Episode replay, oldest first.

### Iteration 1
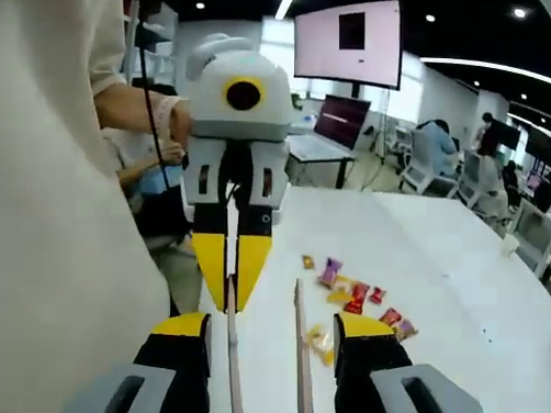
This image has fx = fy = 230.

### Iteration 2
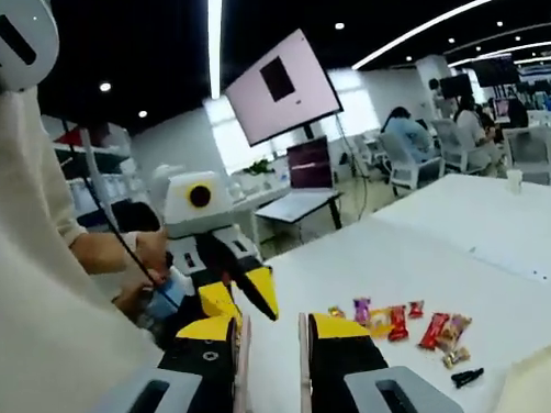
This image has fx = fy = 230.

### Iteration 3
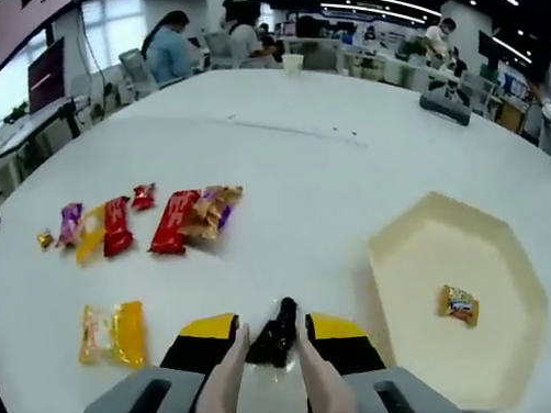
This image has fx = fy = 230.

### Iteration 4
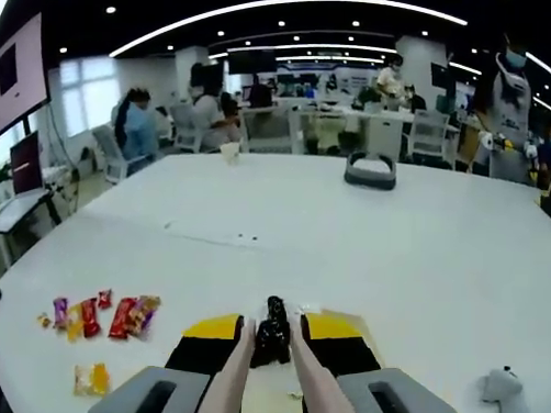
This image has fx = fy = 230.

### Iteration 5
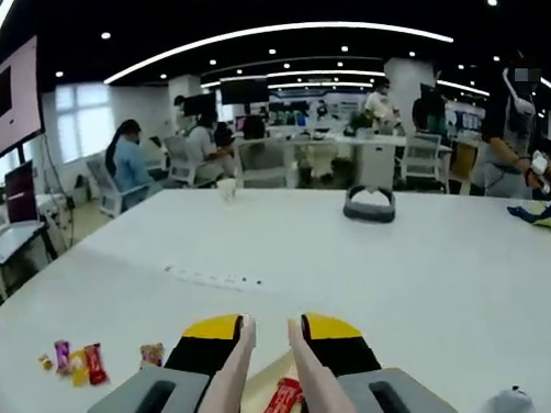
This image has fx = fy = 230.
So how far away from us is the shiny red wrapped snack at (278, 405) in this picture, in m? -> I'd estimate 0.204 metres.
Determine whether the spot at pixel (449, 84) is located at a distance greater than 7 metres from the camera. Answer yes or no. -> no
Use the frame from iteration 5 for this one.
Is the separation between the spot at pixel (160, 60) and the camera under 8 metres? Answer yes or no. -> yes
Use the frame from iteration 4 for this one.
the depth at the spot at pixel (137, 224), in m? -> 0.545 metres, roughly.
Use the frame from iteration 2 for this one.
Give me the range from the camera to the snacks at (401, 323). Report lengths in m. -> The camera is 0.335 metres from the snacks at (401, 323).
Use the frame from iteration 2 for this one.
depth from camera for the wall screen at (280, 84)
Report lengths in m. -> It's about 0.849 metres away.
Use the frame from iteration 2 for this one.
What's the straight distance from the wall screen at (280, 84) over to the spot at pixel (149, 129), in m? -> Straight line: 4.473 metres.
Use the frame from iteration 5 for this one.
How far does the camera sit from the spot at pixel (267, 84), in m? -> Close to 2.671 metres.
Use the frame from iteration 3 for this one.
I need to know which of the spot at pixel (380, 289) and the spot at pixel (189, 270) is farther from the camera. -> I'd go with the spot at pixel (189, 270).
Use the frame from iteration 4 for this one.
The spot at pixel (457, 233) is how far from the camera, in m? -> The depth is 0.436 metres.
